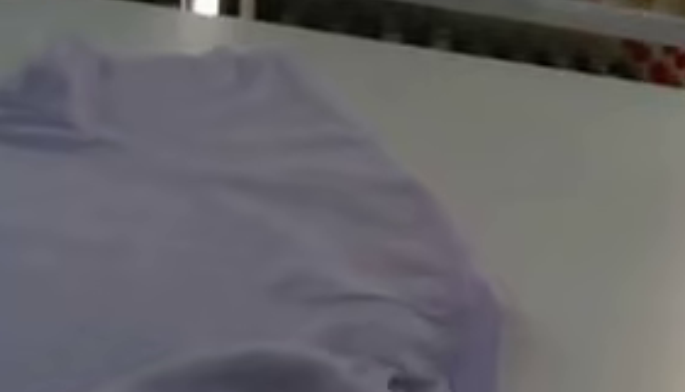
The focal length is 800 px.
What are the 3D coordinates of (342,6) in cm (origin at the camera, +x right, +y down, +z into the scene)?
(0.8, -29.7, 133.1)

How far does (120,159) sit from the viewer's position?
387 millimetres

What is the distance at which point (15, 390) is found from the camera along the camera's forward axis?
0.823ft

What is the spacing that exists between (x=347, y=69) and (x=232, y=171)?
16.6 cm

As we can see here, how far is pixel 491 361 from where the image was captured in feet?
0.93

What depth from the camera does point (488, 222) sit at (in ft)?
1.24

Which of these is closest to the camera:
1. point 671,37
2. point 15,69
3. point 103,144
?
point 103,144

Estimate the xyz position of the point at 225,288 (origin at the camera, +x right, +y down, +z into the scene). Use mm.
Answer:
(-42, 35, 308)

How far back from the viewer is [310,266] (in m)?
0.33

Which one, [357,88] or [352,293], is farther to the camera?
[357,88]

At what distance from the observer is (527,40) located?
1.38 m

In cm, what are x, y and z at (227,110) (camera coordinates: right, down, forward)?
(-5.8, -4.4, 45.2)

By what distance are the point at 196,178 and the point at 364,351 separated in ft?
0.45

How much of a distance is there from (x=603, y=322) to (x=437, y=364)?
82 millimetres

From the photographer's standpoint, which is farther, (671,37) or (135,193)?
(671,37)

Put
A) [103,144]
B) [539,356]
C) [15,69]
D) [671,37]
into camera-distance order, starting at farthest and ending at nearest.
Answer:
[671,37], [15,69], [103,144], [539,356]

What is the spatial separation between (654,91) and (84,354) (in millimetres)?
481

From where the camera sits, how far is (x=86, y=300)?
0.29 meters

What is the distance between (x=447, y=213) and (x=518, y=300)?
0.231ft

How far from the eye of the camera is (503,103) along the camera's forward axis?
1.713 ft

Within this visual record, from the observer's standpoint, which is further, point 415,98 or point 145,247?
point 415,98

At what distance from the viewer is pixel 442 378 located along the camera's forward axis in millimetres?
270
